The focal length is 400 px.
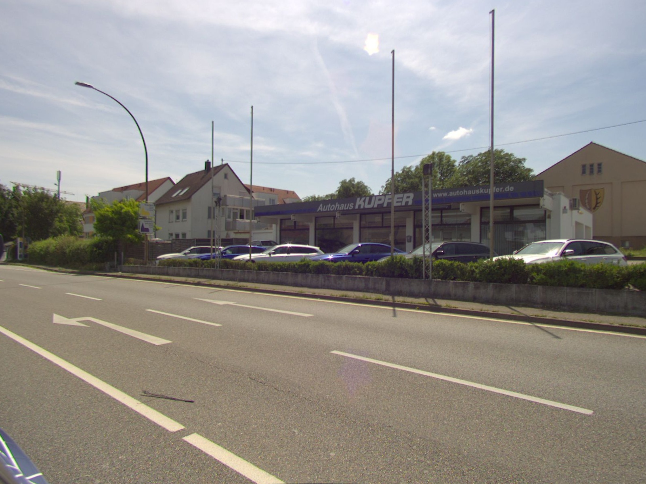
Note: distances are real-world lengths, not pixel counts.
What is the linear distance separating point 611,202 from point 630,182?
268 centimetres

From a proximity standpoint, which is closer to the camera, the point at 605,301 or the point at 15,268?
the point at 605,301

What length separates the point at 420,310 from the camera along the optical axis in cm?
907

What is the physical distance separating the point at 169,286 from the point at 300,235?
18.8 meters

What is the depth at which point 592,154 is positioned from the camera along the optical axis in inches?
1832

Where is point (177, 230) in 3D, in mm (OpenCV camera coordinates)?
(-17848, -1393, 49411)

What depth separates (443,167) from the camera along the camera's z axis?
65972 mm

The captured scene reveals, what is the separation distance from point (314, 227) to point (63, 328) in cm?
2265

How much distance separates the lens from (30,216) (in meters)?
50.3

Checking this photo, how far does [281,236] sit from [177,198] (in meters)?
23.2

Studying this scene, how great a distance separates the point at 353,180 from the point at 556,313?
50862 mm

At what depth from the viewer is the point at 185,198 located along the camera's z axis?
47.5m

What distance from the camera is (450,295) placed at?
10126mm

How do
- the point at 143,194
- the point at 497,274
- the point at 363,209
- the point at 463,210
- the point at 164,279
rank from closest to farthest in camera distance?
1. the point at 497,274
2. the point at 164,279
3. the point at 463,210
4. the point at 363,209
5. the point at 143,194

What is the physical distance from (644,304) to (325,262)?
8.40 meters

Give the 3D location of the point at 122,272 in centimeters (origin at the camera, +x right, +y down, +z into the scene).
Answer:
(-1171, 175, 2350)

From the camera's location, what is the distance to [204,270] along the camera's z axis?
2146 centimetres

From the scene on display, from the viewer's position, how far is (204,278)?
1783 centimetres

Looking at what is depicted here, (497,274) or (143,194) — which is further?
(143,194)

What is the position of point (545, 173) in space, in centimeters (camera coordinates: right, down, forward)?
(2711, -812, 4922)

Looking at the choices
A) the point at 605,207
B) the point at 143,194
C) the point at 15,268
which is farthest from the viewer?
the point at 143,194

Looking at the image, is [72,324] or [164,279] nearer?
[72,324]

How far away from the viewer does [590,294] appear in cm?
807
